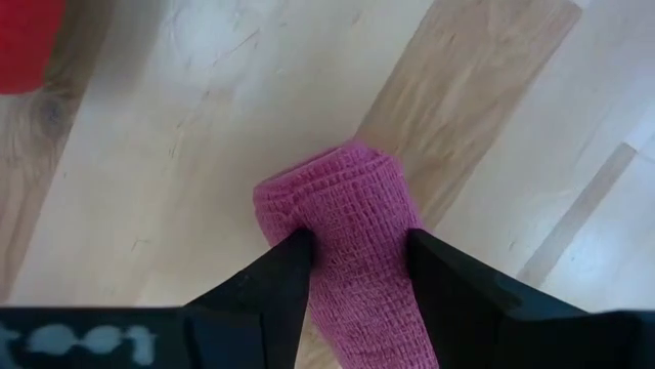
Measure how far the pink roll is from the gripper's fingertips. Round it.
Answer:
roughly 2 cm
